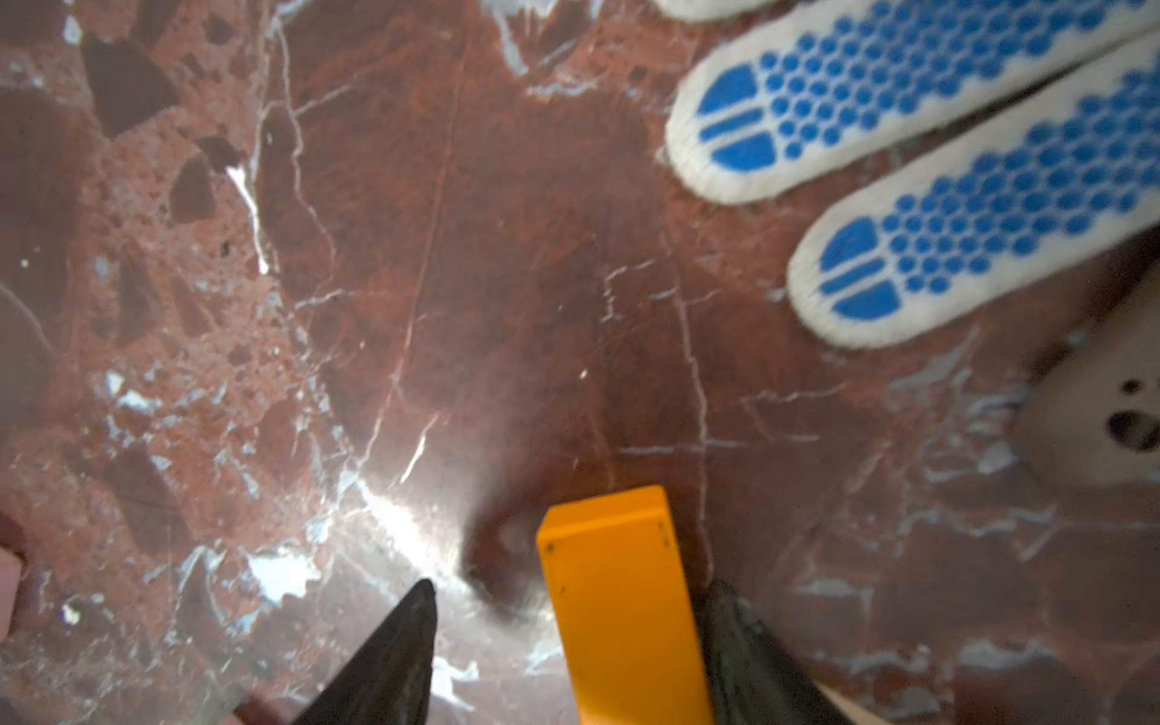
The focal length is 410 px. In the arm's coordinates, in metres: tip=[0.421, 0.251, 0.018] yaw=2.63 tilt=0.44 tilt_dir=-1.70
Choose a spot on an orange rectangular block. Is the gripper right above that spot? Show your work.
Orange rectangular block: pixel (621, 602)
Where the gripper would land: (561, 599)
Gap right in the picture ≈ 0.013 m
Gap up in the picture ≈ 0.005 m
Picture right, in the arm's axes = (cos(yaw), sin(yaw)) = (cos(2.63), sin(2.63)) = (-0.872, 0.490)
Picture up, in the arm's axes = (-sin(yaw), cos(yaw)) = (-0.490, -0.872)
Move = gap right × picture right + gap up × picture up = 0.013 × (-0.872, 0.490) + 0.005 × (-0.490, -0.872) = (-0.014, 0.002) m
Goal = tip + move = (0.421, 0.251) + (-0.014, 0.002) = (0.407, 0.253) m
Distance to move = √((-0.014)² + 0.002²) = 0.014 m
Lined up (within 0.02 m)? 0.014 < 0.02, so yes
